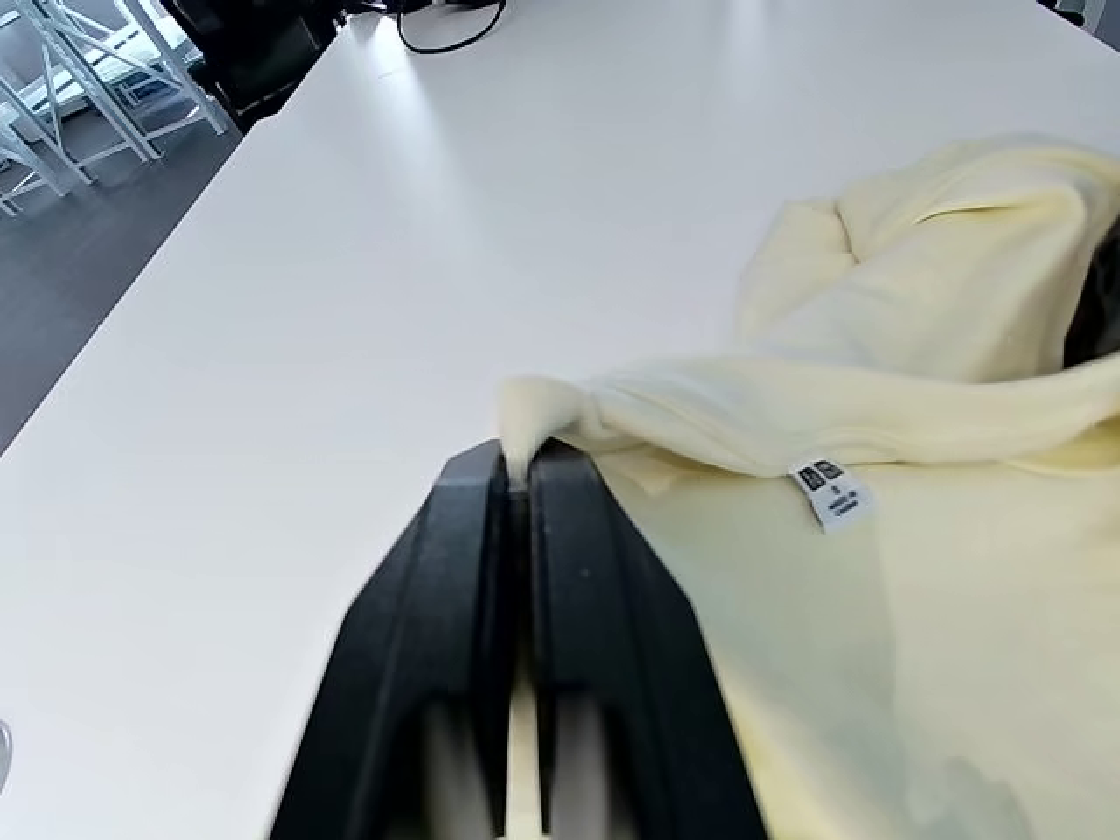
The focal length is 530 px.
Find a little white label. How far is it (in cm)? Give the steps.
Pixel: (837, 497)
Endpoints: (815, 459), (853, 520)
Span in the image = sqrt((853 - 815)**2 + (520 - 459)**2) = 72 px
True span ~ 2.3 cm
Distance = focal length * true span / span in the image = 530 * 2.3 / 72 = 16.9 cm
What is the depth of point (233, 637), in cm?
22.8
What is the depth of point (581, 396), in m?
0.10
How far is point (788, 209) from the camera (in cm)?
28.9
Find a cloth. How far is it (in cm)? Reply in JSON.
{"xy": [916, 660], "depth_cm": 14.9}
